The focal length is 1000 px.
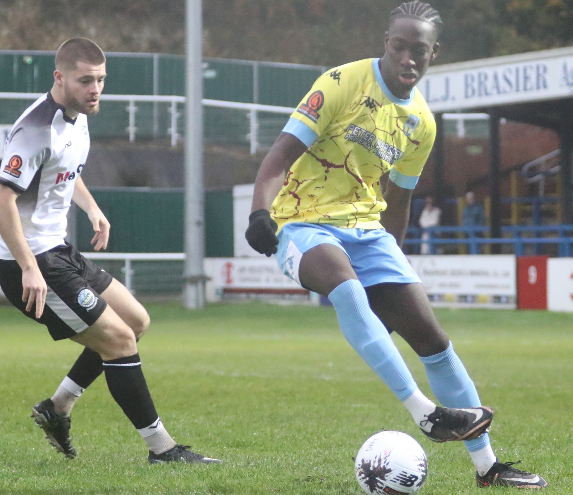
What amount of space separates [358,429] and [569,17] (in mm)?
36031

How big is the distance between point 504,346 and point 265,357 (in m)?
3.38

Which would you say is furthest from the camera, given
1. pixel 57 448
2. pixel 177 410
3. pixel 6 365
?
pixel 6 365

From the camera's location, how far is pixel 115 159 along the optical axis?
25773 millimetres

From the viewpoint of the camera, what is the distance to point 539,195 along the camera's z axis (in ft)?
93.5

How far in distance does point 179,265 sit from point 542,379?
13.5 meters

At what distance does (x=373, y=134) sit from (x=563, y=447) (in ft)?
7.42

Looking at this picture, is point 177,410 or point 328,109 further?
point 177,410

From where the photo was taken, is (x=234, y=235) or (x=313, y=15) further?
(x=313, y=15)

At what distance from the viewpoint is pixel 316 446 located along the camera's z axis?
5.75 metres

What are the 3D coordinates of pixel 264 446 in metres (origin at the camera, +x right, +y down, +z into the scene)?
(-0.13, 1.15, 5.81)

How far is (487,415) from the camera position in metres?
4.05

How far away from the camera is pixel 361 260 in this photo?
4.56m

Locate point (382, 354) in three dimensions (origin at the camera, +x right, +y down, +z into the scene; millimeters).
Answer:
(392, 441, 4120)

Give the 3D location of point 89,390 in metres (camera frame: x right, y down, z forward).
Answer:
(-1.64, 1.20, 8.37)

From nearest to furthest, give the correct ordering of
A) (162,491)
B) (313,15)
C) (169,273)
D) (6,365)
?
(162,491), (6,365), (169,273), (313,15)

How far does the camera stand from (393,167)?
200 inches

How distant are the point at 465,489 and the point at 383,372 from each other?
0.76m

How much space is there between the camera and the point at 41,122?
189 inches

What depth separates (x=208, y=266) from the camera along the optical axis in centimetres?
2260

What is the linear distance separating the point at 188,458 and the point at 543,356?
739cm

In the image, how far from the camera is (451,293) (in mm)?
19741

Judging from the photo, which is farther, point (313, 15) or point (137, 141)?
point (313, 15)
